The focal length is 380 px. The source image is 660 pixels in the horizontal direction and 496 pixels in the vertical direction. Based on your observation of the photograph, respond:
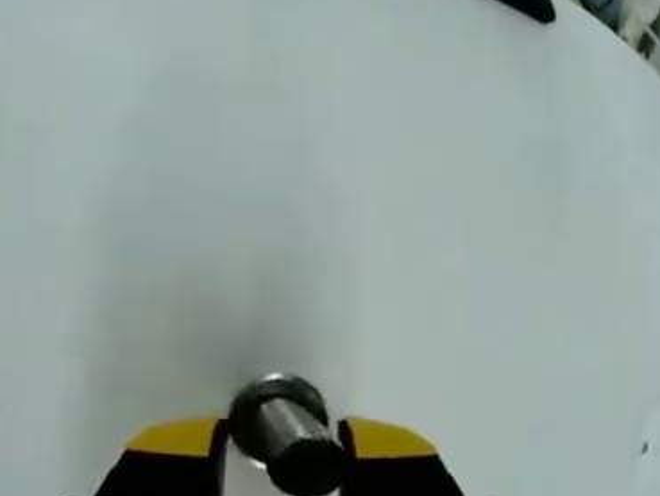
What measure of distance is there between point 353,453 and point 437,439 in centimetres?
8.4

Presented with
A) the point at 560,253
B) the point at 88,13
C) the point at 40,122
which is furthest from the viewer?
the point at 560,253

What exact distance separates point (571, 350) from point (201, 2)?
292 millimetres

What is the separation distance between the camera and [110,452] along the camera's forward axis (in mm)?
114

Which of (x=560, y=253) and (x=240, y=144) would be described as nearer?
(x=240, y=144)

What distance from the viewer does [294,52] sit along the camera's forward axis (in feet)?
0.587

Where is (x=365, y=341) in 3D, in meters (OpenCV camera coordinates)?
(0.015, 0.038, 0.153)

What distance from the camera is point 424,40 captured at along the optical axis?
21.0 centimetres

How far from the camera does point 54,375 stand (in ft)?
0.374

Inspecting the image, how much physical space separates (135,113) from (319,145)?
8.6 cm

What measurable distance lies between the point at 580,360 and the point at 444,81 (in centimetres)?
18.5

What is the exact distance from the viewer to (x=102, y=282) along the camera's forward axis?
0.129 m

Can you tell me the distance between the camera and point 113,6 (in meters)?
0.159

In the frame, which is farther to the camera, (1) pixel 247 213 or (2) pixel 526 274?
(2) pixel 526 274

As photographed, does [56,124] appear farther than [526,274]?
No

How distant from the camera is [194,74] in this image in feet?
0.527

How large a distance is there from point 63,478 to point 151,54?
7.93 inches

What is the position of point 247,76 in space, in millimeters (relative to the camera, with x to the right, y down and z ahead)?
(-37, -84, 168)

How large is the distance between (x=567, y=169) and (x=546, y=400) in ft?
0.487

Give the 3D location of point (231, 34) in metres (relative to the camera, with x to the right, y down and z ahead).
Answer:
(-0.047, -0.112, 0.172)

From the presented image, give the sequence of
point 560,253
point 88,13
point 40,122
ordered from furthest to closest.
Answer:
point 560,253, point 88,13, point 40,122

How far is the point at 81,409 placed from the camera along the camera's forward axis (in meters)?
0.114

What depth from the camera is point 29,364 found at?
0.365 ft
